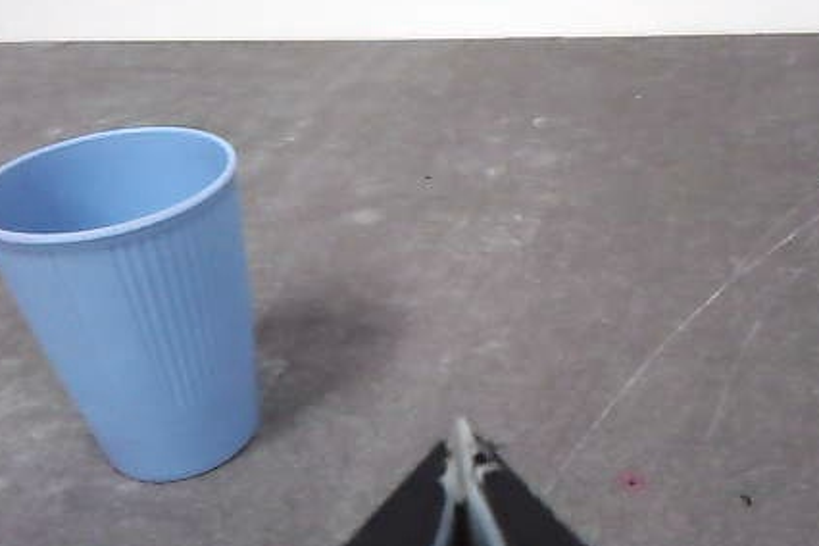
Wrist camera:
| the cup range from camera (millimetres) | 259 |
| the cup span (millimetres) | 128 |
